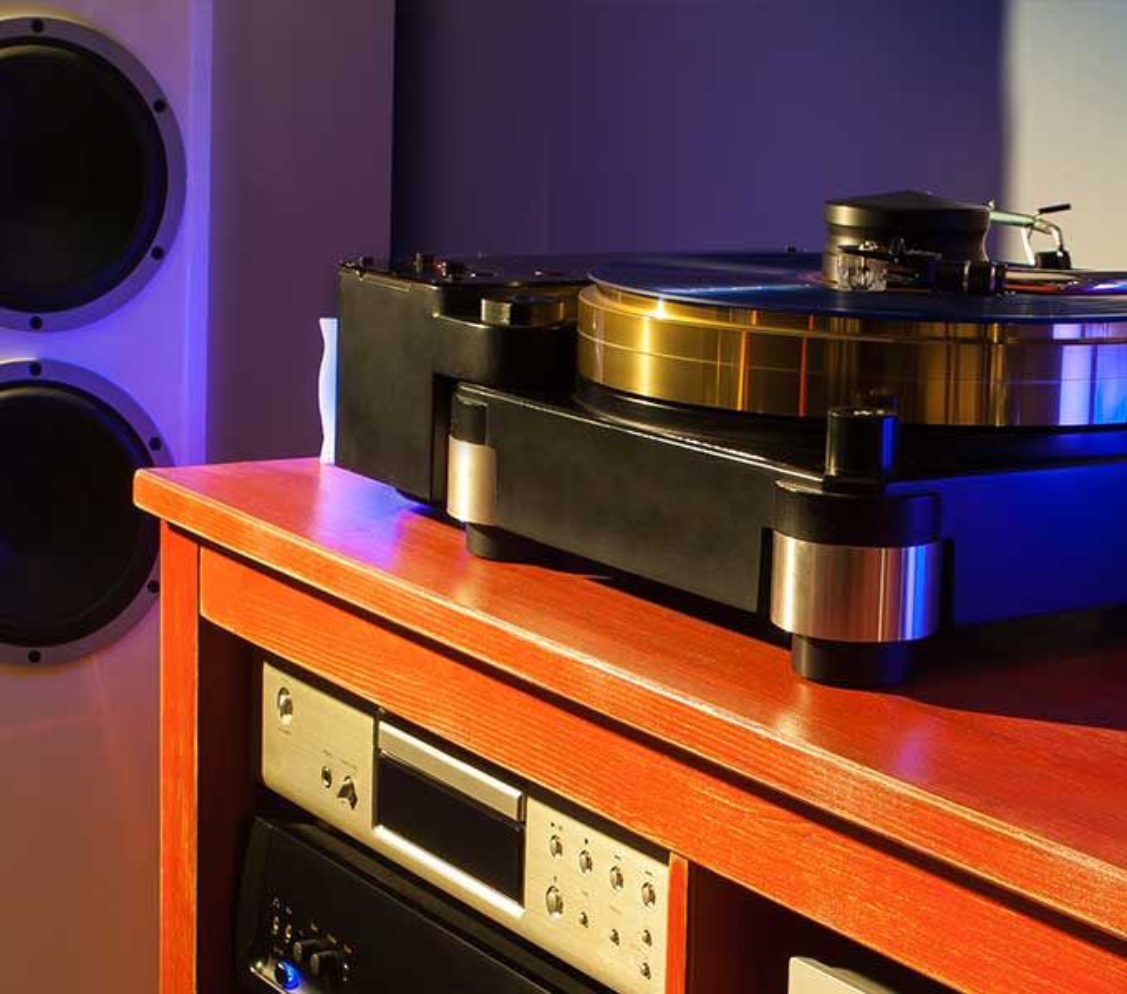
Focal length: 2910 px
Guess how far the black front panel seen at (368,928) is from the lens. In m, please. Format: JSON

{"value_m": 2.1}

